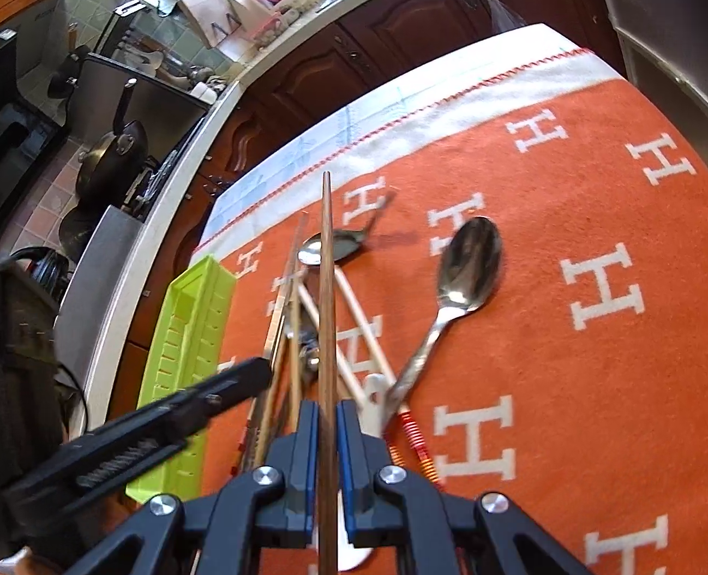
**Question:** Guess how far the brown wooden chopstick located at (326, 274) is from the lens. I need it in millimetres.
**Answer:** Around 157 millimetres

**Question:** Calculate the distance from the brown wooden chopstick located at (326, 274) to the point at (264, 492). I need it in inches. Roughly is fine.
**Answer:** Around 4 inches

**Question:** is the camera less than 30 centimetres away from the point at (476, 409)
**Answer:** Yes

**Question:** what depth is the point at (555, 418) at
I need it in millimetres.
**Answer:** Around 138 millimetres

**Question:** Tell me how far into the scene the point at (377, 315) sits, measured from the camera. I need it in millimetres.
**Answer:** Around 241 millimetres

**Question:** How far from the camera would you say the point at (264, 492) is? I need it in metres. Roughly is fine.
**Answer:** Around 0.07 metres

